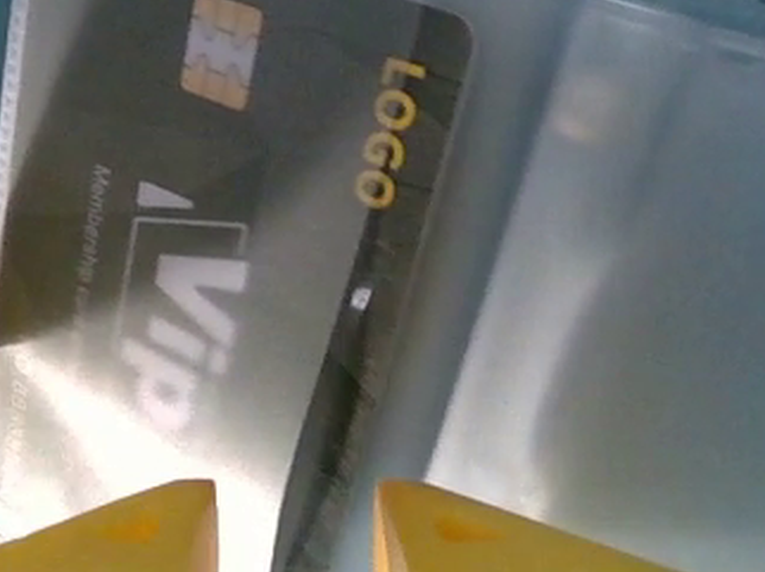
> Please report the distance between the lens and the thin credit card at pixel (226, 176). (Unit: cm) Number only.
10
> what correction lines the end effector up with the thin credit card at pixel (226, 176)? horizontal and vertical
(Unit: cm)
left: 1, up: 3
